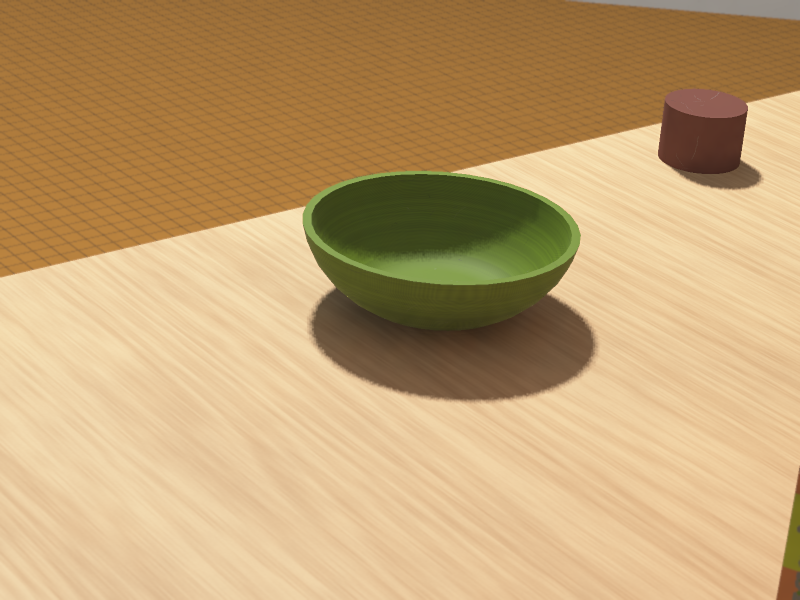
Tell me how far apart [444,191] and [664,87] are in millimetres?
2560

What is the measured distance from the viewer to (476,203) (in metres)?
0.722

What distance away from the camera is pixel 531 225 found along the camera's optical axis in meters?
0.710

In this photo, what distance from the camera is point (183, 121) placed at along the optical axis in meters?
2.960

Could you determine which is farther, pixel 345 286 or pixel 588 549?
pixel 345 286

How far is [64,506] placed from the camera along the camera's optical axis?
1.847ft

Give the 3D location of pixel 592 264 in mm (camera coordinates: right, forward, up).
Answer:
(70, 733, 13)

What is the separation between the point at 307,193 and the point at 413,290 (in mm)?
2113

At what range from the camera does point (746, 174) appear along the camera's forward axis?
82.3 centimetres

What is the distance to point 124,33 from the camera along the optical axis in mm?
3299

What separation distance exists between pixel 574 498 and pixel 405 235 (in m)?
0.165

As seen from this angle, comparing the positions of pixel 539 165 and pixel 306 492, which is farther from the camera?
pixel 539 165

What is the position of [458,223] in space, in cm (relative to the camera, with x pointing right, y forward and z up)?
(2.1, 72.3, 2.8)

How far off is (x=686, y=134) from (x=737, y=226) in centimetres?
5.9

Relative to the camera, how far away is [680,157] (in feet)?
2.692

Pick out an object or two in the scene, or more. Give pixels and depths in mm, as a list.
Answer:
- bowl [439,246]: 720 mm

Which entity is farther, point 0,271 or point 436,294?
point 0,271

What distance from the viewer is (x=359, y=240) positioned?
0.710 m
